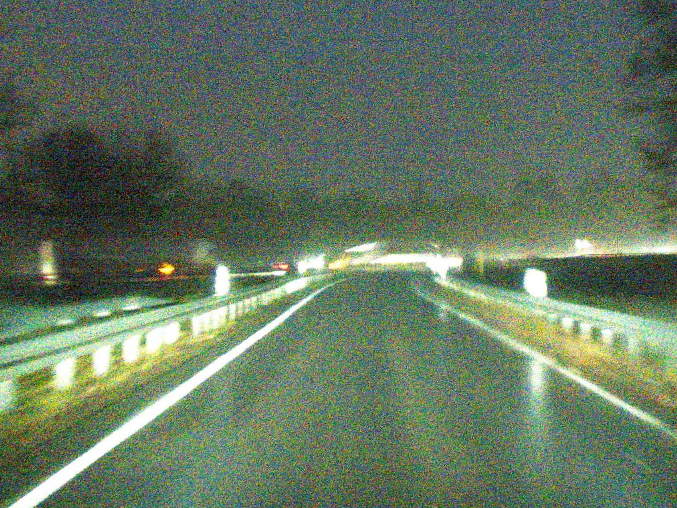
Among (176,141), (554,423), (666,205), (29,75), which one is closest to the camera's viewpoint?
(554,423)

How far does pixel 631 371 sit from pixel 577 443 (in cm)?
428

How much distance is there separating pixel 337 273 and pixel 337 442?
55.7 meters

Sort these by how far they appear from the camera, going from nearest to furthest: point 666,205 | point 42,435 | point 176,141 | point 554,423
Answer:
point 42,435 → point 554,423 → point 666,205 → point 176,141

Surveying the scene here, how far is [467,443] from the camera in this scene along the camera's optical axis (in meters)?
6.84

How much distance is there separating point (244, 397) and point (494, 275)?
2095 inches

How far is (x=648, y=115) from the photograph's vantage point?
1524 cm

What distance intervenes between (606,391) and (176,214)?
64.9ft

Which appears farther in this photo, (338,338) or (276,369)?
(338,338)

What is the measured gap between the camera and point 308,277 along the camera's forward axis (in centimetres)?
4237

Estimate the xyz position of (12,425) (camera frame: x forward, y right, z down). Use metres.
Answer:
(7.67, -3.05, 1.53)

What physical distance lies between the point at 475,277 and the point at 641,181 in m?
36.1

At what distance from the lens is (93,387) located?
979 centimetres

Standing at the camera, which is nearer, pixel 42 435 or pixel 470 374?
pixel 42 435

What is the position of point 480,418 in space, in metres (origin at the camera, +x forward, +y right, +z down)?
(8.01, 1.43, 1.58)

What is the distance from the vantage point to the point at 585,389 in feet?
35.9

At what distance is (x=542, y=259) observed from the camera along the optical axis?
60.5 feet

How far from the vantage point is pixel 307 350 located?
13.9 metres

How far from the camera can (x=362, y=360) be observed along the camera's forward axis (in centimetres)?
1279

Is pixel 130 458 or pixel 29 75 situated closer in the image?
pixel 130 458

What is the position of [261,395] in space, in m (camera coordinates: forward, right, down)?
(9.47, -0.90, 1.59)

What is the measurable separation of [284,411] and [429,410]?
1.55 metres

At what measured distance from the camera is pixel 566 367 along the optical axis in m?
11.8
